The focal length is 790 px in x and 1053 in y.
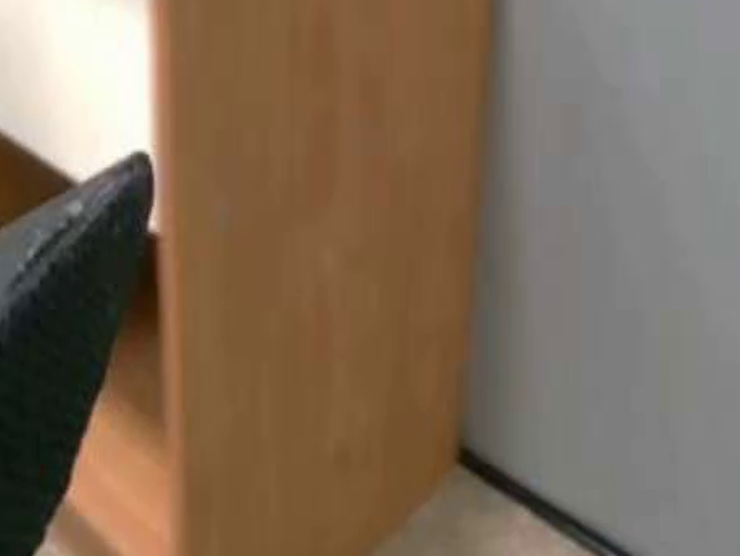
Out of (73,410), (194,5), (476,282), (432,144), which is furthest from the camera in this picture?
(476,282)

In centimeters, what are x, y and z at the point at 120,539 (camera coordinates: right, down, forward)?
(-19.2, 14.9, 63.8)

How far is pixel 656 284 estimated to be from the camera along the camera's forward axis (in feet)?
1.96

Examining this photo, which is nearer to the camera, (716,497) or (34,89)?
(34,89)

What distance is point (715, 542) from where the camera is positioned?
2.043ft

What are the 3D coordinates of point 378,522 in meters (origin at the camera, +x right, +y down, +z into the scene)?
(0.008, 0.154, 0.685)

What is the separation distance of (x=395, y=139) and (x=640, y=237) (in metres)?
0.20

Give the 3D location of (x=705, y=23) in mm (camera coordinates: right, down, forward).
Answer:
(235, -134, 523)

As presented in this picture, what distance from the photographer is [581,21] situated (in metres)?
0.58

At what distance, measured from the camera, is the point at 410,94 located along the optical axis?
0.56 metres

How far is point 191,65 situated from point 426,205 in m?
0.24

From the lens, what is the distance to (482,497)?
74.7 centimetres

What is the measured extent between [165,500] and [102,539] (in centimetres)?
5.3

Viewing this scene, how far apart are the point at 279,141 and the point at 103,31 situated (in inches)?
4.35

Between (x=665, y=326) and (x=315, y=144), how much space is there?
298mm

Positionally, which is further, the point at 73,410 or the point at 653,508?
the point at 653,508

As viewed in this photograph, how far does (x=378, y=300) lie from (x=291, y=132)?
150 millimetres

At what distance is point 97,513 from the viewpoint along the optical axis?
0.66 m

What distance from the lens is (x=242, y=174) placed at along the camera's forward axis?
1.529 feet

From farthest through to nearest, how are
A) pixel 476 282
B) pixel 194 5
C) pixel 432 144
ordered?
pixel 476 282 → pixel 432 144 → pixel 194 5

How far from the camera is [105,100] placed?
47.1 cm

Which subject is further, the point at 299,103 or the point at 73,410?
the point at 299,103

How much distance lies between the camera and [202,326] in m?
0.48
